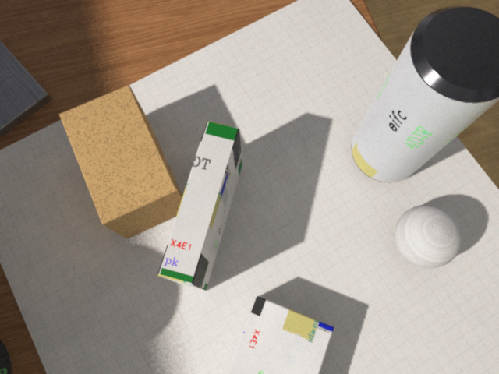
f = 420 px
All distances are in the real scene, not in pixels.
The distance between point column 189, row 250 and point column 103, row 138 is 9.7 centimeters.
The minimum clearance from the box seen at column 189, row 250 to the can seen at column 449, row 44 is 8.4 centimeters.
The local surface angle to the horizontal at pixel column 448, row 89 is 45°.
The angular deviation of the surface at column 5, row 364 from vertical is 0°.
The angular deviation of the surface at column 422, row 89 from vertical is 0°.
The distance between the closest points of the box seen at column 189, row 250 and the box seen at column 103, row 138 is 0.8 centimeters.
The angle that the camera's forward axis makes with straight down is 16°.
